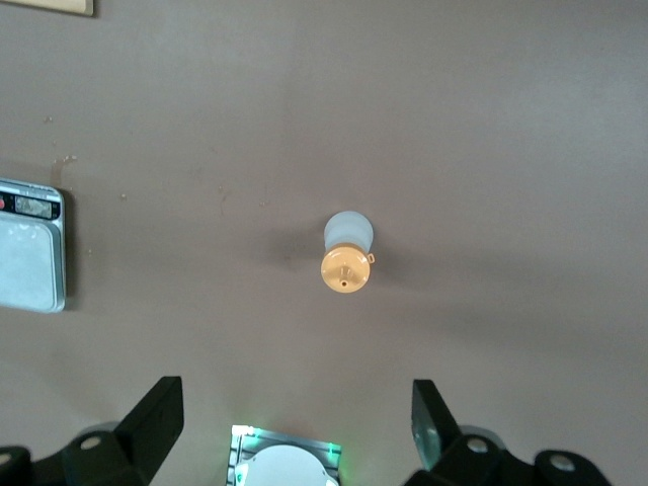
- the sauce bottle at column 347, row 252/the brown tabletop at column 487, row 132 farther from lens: brown tabletop
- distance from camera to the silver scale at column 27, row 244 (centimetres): 57.6
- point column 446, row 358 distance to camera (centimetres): 62.0
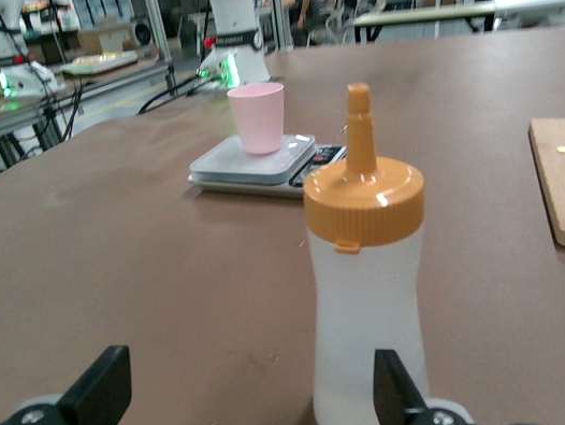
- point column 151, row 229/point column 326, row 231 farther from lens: point column 151, row 229
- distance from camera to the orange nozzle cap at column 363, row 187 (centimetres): 16.9
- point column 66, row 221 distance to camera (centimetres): 55.4
